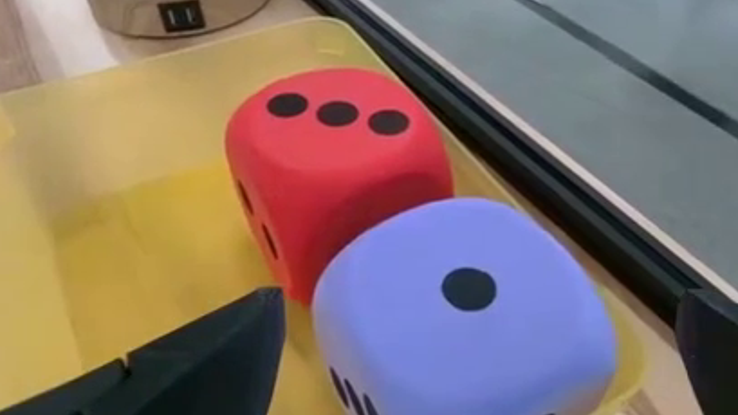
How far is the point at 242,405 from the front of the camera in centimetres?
9.1

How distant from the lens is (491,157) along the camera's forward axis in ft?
1.106

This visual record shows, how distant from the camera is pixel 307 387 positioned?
0.822 feet

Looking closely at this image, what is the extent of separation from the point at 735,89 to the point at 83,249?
2.050 meters

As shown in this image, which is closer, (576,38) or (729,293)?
(729,293)

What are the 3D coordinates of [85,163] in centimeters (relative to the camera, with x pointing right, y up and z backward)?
(-14.7, 2.3, -32.5)

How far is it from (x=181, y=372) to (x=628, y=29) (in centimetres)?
231.5

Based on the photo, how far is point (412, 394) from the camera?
0.163 metres

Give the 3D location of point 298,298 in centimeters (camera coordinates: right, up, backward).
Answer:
(-2.9, -3.9, -25.5)

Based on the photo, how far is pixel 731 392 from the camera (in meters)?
0.085

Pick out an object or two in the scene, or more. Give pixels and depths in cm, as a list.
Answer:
- purple die [464, 338]: 17.2 cm

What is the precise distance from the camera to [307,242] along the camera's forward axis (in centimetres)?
23.1

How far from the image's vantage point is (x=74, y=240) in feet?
1.030

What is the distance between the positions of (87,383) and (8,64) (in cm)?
43.4

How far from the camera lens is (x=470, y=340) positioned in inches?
6.73

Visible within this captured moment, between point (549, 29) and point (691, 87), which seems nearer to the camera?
point (691, 87)

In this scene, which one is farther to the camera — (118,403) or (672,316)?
(672,316)

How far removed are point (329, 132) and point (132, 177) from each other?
15.6 centimetres
